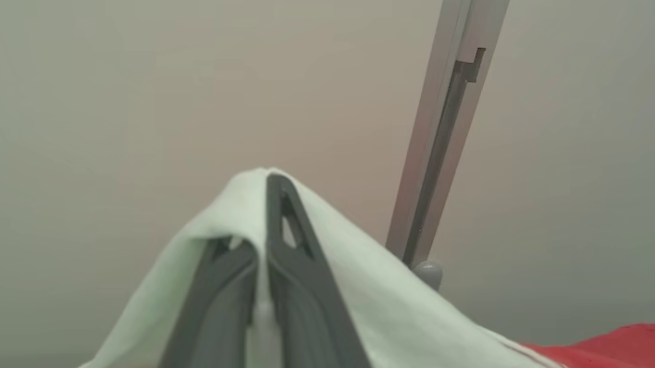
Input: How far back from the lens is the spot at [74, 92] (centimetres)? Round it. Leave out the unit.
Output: 37
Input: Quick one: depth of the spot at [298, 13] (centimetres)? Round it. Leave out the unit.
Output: 39
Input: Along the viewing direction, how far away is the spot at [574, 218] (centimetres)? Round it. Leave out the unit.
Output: 61
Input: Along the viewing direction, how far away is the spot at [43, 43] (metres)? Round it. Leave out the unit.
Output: 0.35
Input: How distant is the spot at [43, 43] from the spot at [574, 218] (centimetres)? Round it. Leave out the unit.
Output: 63
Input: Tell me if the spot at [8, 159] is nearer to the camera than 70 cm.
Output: yes
